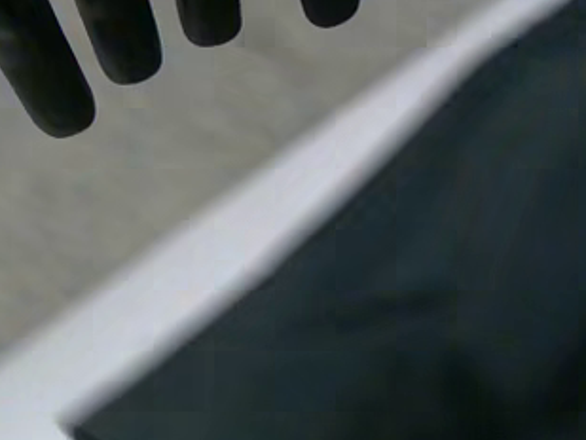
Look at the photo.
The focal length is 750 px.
how far away is the point at (380, 23) from the camera in this shot
(in inches) -> 27.7
Depth to the point at (4, 268), please. (in inches) -> 25.1
What's the camera's distance to the point at (239, 135), in inches? -> 26.8
camera to the point at (184, 154) distance pls
(in inches) -> 26.3
Checking: how far is the point at (184, 154) from the point at (239, 135), in inches? -> 2.1
how far away is the point at (0, 201) from the camera in this shot
(in inches) -> 24.8
